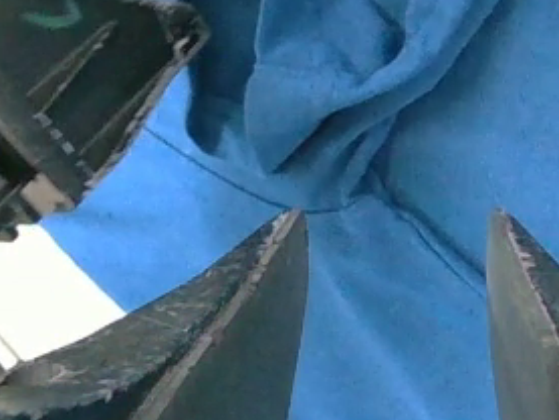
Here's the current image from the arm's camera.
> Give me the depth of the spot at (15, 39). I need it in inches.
8.6 inches
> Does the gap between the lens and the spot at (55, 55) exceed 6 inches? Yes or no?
yes
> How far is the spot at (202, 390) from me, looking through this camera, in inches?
3.5 inches
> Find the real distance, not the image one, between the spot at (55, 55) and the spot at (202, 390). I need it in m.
0.160 meters
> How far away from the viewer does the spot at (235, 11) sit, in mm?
282 millimeters
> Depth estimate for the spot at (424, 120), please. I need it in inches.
9.8 inches
